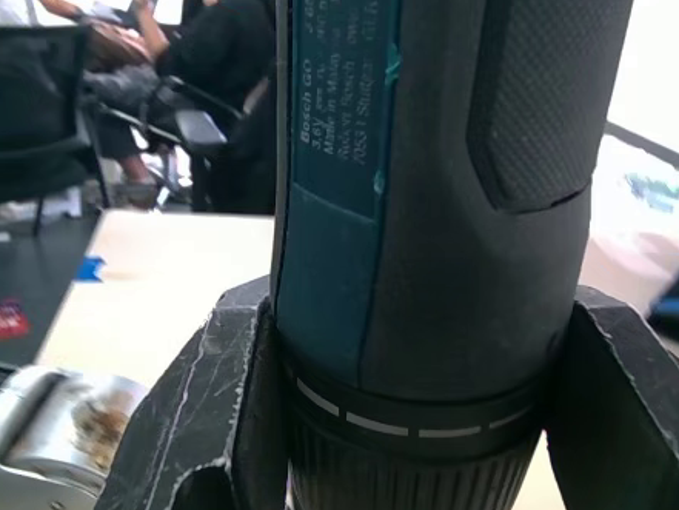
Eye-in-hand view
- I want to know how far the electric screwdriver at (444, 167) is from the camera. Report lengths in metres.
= 0.056
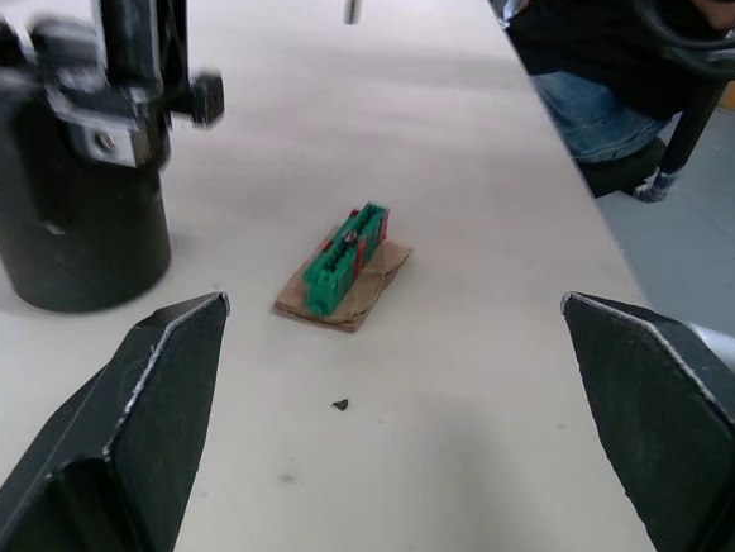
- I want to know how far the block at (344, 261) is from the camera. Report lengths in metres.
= 0.155
